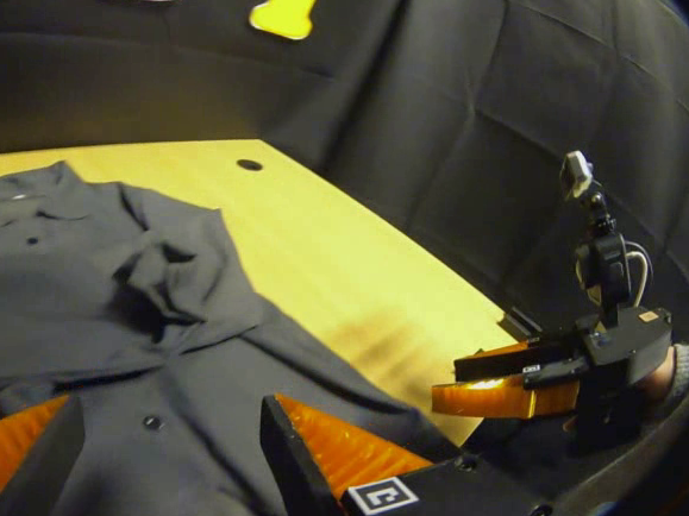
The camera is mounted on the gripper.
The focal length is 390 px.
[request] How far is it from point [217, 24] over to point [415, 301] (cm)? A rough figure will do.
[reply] 59 centimetres
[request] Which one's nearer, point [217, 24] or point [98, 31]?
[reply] point [98, 31]
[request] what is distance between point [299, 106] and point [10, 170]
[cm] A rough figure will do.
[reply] 62 centimetres
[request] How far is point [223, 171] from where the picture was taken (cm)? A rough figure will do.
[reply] 64 centimetres
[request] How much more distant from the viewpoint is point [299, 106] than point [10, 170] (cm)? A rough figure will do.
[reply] 41 centimetres
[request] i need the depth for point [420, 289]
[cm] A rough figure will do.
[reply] 60 centimetres
